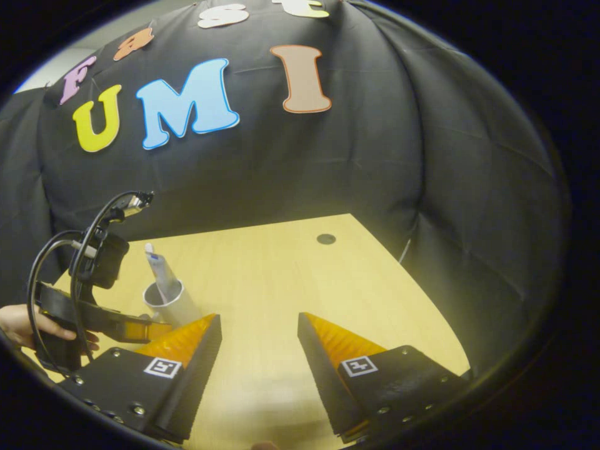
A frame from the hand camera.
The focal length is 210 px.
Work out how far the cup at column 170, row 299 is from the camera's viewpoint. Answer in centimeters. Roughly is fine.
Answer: I'd say 23 cm.
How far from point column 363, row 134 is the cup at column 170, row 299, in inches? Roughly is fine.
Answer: I get 26 in.
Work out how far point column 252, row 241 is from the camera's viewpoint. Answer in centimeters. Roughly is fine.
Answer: Maybe 58 cm.
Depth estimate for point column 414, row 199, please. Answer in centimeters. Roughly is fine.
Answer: Point column 414, row 199 sits about 63 cm away.
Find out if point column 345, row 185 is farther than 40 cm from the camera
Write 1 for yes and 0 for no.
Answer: 1
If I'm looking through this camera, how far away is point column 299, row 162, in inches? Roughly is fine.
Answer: It's 23 in away.
